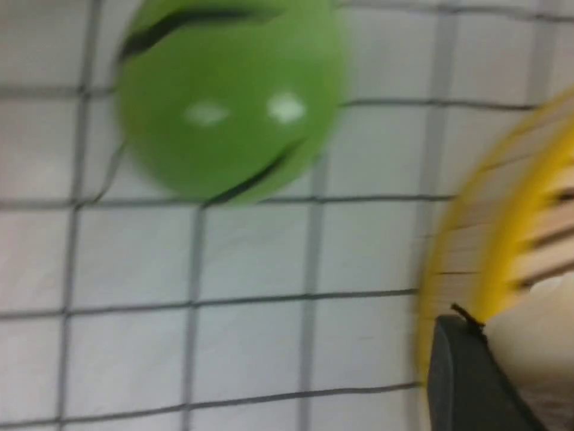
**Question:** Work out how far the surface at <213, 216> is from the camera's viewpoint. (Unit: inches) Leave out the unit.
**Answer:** 8.9

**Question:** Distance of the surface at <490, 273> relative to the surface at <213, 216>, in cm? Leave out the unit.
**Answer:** 11.2

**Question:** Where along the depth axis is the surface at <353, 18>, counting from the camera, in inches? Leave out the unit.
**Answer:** 9.2

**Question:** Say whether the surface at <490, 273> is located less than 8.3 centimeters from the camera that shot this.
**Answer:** No

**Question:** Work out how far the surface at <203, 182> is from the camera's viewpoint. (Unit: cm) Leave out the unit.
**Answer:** 17.4

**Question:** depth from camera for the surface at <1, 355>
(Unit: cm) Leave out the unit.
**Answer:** 21.6

